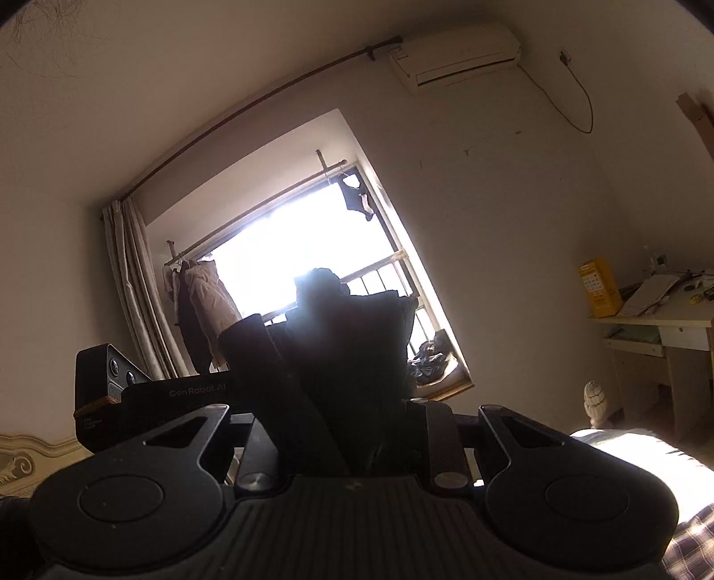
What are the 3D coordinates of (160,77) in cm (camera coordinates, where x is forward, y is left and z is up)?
(118.8, 98.7, 117.7)

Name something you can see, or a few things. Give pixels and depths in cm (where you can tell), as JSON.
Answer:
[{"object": "garment", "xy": [348, 338]}, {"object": "curtain", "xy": [130, 267], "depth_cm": 171.3}, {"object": "bright window", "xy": [312, 232]}]

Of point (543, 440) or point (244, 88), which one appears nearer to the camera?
point (543, 440)

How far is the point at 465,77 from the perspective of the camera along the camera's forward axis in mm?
1477

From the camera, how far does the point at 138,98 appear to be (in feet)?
4.042

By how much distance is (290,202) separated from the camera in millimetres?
2221

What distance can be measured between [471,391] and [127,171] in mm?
2419

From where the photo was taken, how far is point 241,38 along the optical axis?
3.898 ft

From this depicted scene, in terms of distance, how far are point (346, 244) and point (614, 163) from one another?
5.963 feet

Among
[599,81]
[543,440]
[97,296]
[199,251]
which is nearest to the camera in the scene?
[543,440]

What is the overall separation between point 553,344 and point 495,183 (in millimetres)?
830

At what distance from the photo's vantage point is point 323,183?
2113mm

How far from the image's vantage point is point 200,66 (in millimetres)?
1256

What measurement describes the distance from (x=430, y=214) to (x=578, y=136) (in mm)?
1011

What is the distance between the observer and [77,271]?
4.846 ft

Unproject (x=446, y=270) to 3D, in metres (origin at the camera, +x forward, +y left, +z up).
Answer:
(1.513, -0.429, 0.175)

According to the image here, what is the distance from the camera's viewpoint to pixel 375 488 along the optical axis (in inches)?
2.17
